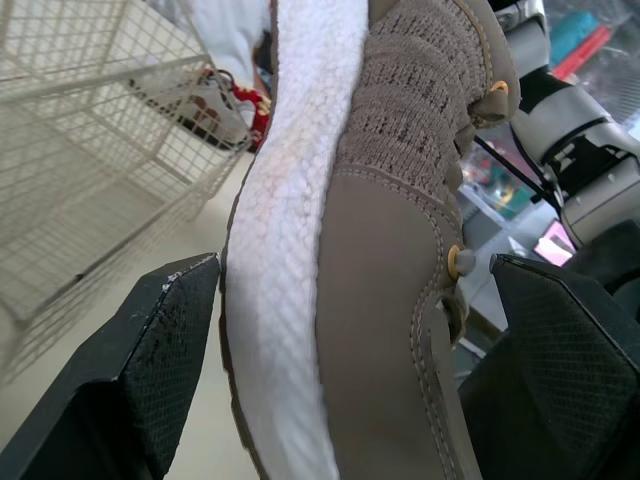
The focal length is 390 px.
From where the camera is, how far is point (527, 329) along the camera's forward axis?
87mm

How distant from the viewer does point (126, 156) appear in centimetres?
37.2

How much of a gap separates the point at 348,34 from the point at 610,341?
104mm

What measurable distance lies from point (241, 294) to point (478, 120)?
0.117 metres

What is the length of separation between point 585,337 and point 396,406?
0.040 meters

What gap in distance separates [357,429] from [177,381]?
0.039m

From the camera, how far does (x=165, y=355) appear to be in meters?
0.069

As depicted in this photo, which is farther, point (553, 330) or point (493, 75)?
point (493, 75)

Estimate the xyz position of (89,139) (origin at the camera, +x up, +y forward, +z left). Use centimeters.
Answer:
(9.1, 35.9, 21.3)

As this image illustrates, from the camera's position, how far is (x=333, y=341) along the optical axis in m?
0.087

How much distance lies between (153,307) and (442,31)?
12.2cm

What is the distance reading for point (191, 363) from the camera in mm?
82

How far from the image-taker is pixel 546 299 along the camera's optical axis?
7.9cm

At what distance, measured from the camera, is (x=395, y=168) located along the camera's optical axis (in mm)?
107

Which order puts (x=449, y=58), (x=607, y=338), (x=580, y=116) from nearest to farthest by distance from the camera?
(x=607, y=338)
(x=449, y=58)
(x=580, y=116)

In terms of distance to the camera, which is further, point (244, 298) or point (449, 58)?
point (449, 58)

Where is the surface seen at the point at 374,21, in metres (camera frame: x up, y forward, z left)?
(0.071, 0.129, -0.017)

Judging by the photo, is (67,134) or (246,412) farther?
(67,134)

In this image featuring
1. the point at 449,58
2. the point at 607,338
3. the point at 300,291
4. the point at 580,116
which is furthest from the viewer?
the point at 580,116

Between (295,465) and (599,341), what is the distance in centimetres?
6.2

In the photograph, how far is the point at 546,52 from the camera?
26.5cm

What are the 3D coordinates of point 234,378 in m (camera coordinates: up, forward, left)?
(-0.033, 0.092, 0.020)

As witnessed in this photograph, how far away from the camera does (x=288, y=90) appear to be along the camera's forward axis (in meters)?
0.113
